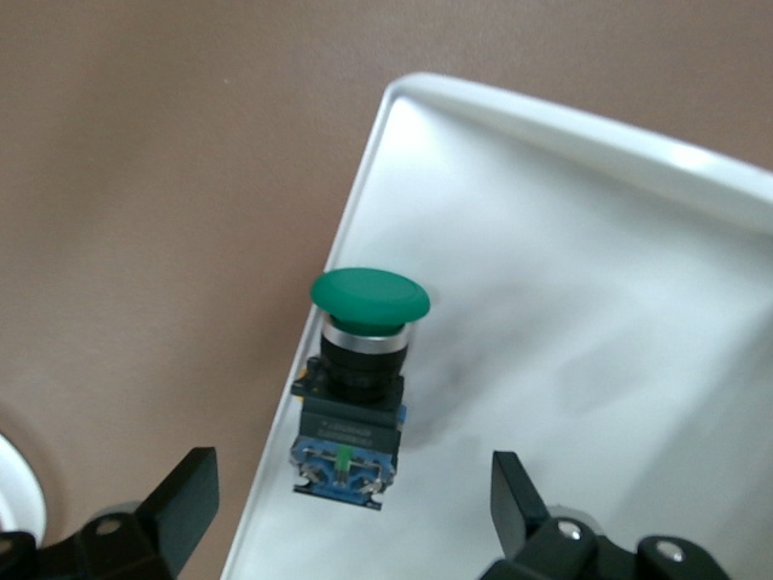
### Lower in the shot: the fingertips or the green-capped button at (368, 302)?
The fingertips are lower in the shot.

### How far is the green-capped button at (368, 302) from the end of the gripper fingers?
6.1 centimetres from the fingertips.

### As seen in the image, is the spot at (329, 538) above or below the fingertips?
The spot at (329, 538) appears below the fingertips in the image.

